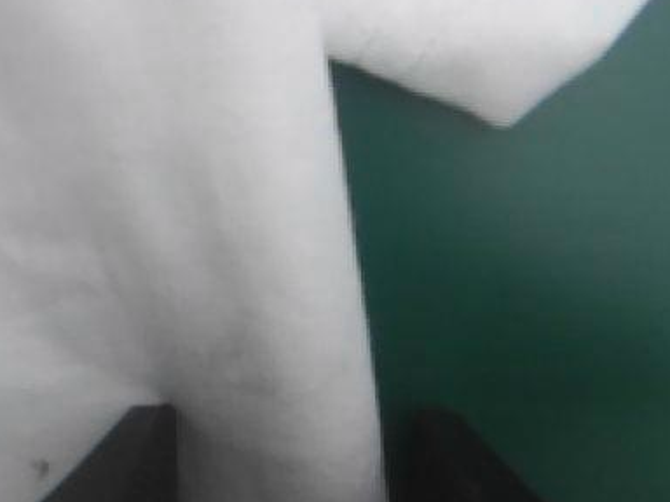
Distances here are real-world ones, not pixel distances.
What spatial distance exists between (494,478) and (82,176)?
64mm

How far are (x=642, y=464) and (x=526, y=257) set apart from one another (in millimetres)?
35

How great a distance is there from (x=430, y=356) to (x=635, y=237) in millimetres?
32

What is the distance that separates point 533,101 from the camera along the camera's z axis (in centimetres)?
11.4

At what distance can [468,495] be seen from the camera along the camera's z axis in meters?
0.095

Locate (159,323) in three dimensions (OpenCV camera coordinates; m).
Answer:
(-0.024, 0.010, 0.118)

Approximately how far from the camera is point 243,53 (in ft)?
0.341

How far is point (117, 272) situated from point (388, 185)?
3.9 centimetres

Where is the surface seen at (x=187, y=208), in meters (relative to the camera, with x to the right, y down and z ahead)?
(-0.019, -0.006, 0.110)

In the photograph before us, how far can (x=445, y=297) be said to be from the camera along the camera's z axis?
0.121 metres

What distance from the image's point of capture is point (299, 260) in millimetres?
109

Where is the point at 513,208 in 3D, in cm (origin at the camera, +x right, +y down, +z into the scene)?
(2.4, -0.6, 11.8)

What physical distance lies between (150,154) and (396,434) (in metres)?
0.054

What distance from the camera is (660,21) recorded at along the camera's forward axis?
0.369ft

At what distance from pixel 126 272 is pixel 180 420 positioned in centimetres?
2.3

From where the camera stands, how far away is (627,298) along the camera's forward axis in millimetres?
121

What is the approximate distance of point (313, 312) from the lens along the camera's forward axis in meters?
0.111

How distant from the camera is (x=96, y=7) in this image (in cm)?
10.6
